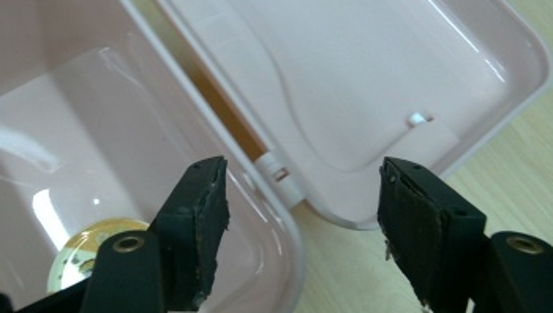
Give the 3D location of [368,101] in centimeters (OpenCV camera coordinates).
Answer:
(4.5, -2.6, 16.8)

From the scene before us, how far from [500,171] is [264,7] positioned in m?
0.219

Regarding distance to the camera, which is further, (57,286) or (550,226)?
(550,226)

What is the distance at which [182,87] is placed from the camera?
0.394ft

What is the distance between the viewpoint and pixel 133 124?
0.804 feet

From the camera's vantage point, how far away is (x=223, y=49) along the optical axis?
0.482ft

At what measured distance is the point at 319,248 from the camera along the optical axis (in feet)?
0.771

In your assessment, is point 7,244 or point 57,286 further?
point 7,244

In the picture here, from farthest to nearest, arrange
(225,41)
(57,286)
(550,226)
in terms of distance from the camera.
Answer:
(550,226) > (57,286) > (225,41)

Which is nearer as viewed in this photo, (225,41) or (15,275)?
(225,41)

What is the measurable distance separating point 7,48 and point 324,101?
0.662 ft

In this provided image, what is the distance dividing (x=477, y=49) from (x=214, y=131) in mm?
158

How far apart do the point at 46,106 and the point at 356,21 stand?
21.8cm

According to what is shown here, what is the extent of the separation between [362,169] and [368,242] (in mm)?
112

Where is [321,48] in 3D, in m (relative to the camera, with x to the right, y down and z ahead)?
(0.022, -0.054, 0.173)

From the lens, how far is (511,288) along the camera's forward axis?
55 mm

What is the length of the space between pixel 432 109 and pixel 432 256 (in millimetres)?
117

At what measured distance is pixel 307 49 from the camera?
0.170m

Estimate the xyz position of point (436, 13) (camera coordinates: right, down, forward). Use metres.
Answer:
(0.090, -0.080, 0.194)

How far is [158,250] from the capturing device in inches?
2.55

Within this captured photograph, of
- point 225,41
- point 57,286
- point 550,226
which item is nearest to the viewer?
point 225,41

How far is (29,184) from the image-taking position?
0.226 meters

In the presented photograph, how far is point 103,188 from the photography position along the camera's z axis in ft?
0.755
